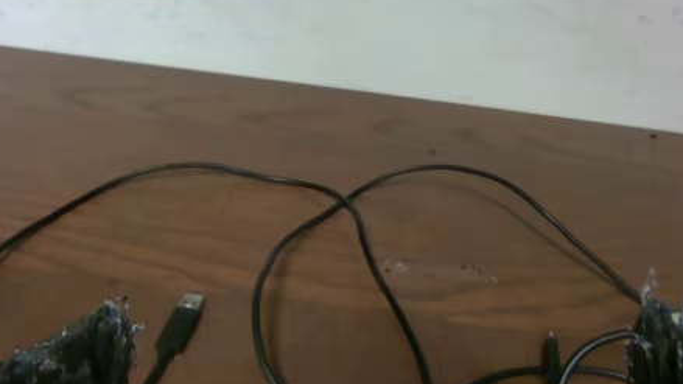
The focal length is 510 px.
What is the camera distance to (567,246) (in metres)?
0.394

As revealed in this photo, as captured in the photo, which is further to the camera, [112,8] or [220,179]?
[112,8]

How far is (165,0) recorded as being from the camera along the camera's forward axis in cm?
57.3

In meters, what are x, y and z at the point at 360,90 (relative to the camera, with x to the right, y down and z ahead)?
(0.024, -0.123, 0.609)

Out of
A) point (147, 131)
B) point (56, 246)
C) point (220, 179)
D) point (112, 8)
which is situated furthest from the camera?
point (112, 8)

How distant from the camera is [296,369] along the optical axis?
284 mm

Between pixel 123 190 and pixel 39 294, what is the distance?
0.367ft

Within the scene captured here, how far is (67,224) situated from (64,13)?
35.0cm

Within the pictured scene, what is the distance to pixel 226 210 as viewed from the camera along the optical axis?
396 mm

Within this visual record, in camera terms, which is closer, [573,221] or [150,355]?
[150,355]

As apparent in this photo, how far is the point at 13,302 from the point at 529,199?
389mm

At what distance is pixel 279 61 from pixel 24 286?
37.2 centimetres

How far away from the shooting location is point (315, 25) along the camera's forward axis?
1.868ft

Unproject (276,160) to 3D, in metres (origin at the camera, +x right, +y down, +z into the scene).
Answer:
(-0.058, -0.029, 0.463)

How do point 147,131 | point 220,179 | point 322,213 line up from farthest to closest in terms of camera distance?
1. point 147,131
2. point 220,179
3. point 322,213

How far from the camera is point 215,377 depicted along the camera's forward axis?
0.910ft

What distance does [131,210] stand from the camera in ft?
1.267

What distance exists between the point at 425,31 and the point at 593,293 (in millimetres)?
339

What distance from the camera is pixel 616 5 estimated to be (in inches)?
20.50

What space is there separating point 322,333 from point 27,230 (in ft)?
0.716

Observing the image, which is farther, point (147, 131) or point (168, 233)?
point (147, 131)

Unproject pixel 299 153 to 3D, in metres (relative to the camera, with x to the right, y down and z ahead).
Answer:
(-0.039, -0.037, 0.478)

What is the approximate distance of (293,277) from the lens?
0.342m
